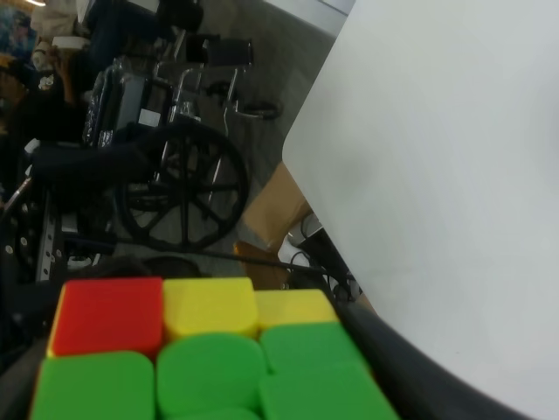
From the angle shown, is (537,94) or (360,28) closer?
(537,94)

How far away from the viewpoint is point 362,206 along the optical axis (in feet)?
1.365

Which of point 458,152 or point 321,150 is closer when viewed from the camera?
point 458,152

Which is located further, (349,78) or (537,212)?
(349,78)

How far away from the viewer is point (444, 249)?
1.133 ft

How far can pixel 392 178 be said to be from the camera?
39.0 cm

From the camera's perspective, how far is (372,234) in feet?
1.327

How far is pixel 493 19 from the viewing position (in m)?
0.328

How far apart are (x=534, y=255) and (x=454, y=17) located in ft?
0.546

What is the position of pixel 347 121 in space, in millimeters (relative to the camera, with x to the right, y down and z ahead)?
(52, -83, 444)

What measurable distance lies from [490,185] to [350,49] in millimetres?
184

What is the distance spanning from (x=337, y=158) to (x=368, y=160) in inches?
1.51

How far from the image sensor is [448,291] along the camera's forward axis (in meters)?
0.342

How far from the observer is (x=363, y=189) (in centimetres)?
41.5

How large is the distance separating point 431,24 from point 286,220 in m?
0.417

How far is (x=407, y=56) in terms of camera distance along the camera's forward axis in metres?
0.388

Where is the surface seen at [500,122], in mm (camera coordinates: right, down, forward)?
(126, -58, 317)
